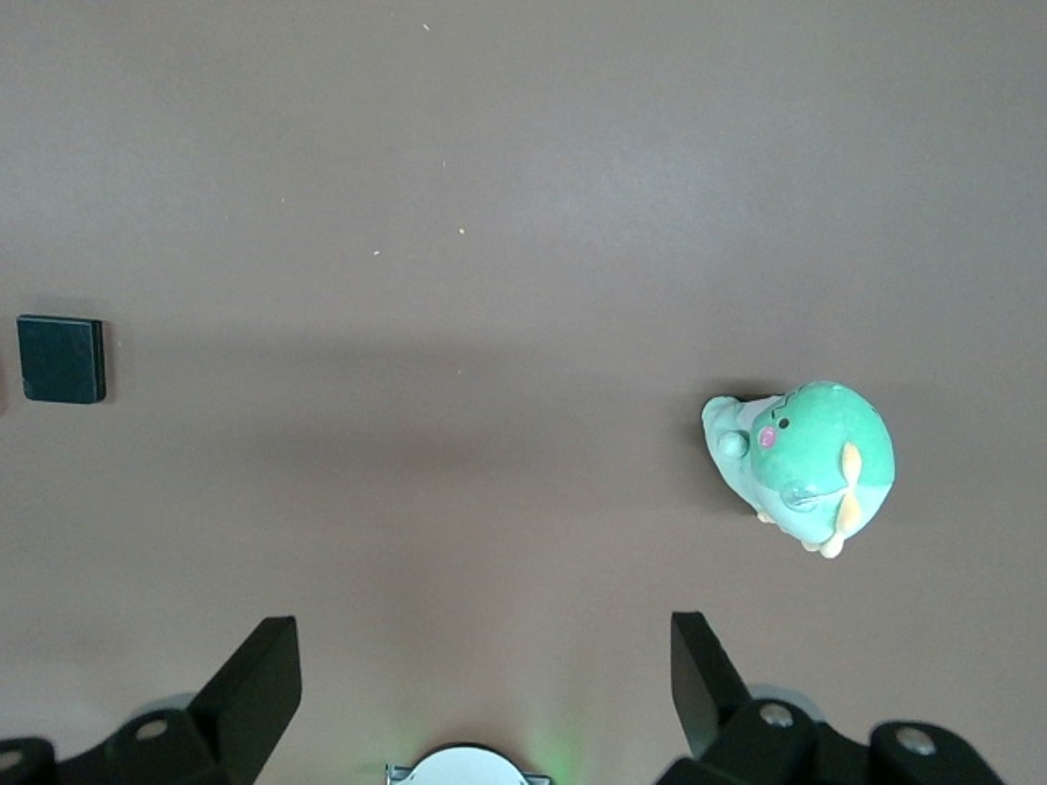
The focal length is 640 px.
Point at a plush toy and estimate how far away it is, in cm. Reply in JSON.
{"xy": [805, 453], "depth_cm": 45.5}
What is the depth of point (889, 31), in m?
0.539
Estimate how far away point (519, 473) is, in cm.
63.8
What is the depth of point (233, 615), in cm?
68.4
